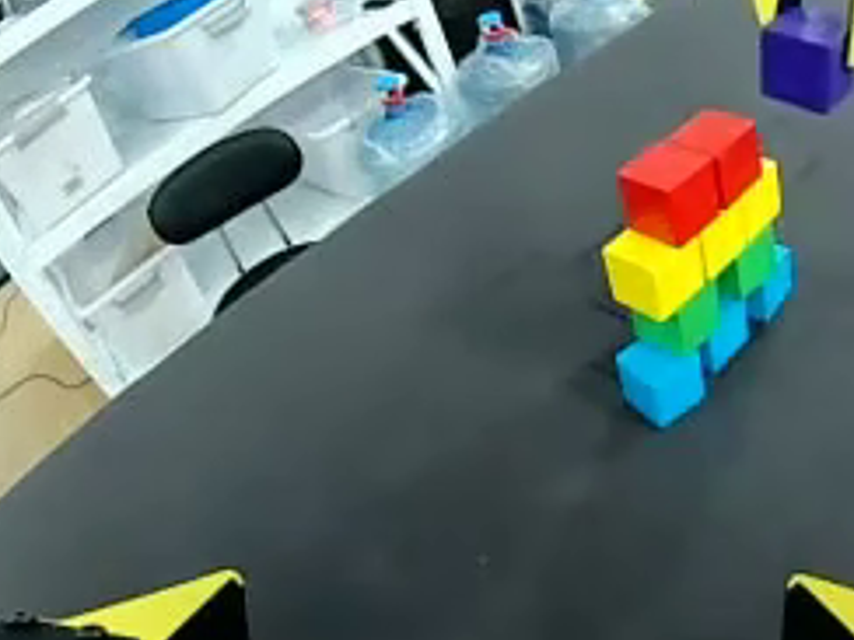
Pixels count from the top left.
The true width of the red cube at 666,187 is 43 millimetres.
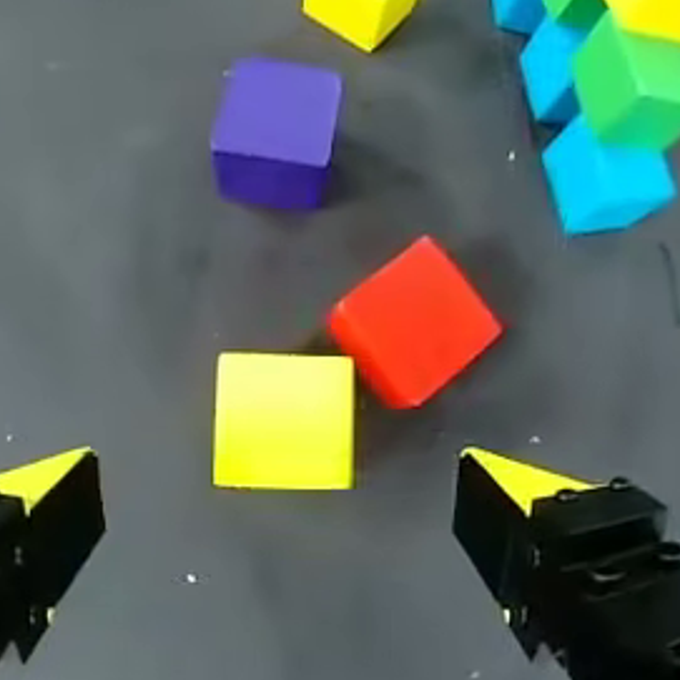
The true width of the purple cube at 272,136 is 30 millimetres.
